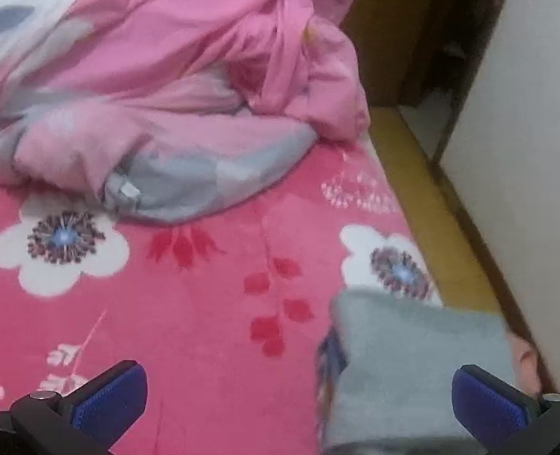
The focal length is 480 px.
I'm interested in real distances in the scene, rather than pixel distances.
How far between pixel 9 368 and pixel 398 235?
71.0 centimetres

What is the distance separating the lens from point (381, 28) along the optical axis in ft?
7.422

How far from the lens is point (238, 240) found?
79.6cm

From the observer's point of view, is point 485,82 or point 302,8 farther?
point 485,82

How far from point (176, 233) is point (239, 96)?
40.7 cm

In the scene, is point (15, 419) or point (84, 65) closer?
point (15, 419)

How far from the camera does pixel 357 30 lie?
7.319 feet

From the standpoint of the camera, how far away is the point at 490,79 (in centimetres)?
171.0

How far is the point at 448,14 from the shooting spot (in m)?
2.286

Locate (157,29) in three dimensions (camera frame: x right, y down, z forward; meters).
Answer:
(-0.242, -0.390, 0.857)

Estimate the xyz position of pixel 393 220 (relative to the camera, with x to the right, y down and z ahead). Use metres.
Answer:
(0.227, -0.015, 0.939)

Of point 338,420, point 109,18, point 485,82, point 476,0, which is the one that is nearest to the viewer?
point 338,420

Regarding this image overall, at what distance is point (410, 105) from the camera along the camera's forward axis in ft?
8.850

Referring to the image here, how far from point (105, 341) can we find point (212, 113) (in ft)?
1.843

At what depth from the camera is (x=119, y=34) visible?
0.829 metres

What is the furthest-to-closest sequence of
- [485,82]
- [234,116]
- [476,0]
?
[476,0], [485,82], [234,116]

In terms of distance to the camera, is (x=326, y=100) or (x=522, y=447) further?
(x=326, y=100)

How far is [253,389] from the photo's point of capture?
578 millimetres

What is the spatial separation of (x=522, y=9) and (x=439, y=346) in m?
1.557

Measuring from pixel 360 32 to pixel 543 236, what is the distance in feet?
4.643

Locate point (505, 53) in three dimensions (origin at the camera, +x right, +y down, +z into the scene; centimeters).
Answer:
(85.4, -68.5, 160.3)

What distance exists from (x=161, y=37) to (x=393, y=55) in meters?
1.859

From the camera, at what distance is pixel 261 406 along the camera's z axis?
558 mm
